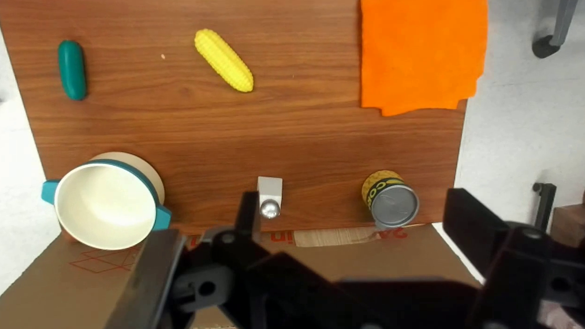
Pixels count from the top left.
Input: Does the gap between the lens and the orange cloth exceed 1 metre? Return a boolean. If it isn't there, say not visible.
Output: False
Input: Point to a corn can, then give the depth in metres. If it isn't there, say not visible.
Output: (394, 206), 0.457 metres
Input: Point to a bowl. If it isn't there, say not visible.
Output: (150, 177)
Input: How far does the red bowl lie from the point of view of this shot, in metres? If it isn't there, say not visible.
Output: not visible
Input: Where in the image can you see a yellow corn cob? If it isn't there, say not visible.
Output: (225, 61)
